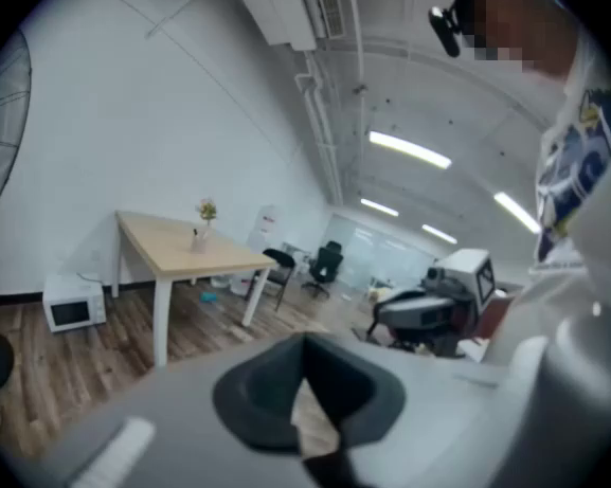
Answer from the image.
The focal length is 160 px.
Relative to the camera, the pen holder at pixel [197, 237] sits at a depth of 0.74 m.
Judging by eye, point [373, 250] is 5.22 m from the camera.
Measured from the camera, point [374, 325] is 2.07 m away.
From the lens, point [370, 163] is about 3.94 m away.
From where the picture was taken, point [396, 258] is about 5.01 m away.
